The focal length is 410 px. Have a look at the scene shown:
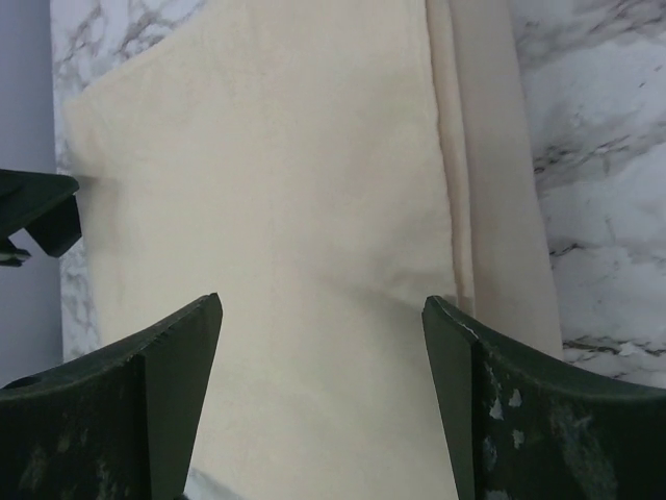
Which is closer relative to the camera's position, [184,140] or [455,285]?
[455,285]

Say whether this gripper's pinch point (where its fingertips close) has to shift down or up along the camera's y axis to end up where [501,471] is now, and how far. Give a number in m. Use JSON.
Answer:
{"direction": "down", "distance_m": 0.024}

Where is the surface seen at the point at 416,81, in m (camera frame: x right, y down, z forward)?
(0.032, -0.068, 0.160)

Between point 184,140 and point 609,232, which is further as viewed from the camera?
point 184,140

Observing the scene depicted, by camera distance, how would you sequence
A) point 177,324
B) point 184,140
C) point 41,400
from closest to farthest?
point 41,400 → point 177,324 → point 184,140

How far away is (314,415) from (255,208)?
120 mm

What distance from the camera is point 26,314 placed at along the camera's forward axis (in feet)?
2.18

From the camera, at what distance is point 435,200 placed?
0.16 m

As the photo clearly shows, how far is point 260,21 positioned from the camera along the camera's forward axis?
21.6 centimetres

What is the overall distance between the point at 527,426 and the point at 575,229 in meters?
0.16

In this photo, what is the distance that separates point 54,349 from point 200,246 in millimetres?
616

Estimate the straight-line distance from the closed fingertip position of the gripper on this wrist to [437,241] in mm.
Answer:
54

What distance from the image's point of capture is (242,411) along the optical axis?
26.4cm

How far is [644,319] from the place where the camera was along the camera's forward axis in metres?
0.18

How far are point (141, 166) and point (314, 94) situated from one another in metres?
0.18

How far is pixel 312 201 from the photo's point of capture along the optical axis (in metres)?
0.21

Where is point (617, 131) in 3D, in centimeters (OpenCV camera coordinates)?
(12.6, -5.4, 18.0)

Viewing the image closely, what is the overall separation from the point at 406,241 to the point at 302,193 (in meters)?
0.07

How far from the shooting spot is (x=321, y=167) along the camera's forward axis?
202 millimetres

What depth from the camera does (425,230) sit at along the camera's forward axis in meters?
0.17

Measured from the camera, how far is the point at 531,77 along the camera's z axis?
0.20 metres

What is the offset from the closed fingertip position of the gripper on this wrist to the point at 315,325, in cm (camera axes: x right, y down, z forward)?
(-0.5, 1.8, 6.5)

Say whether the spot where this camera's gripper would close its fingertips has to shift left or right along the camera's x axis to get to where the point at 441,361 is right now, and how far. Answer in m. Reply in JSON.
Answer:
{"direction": "right", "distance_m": 0.038}

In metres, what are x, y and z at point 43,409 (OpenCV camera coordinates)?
(-0.044, 0.024, 0.061)

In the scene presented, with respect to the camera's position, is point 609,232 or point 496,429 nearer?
point 496,429

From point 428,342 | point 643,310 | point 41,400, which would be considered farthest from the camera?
point 643,310

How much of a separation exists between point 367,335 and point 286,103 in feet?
0.41
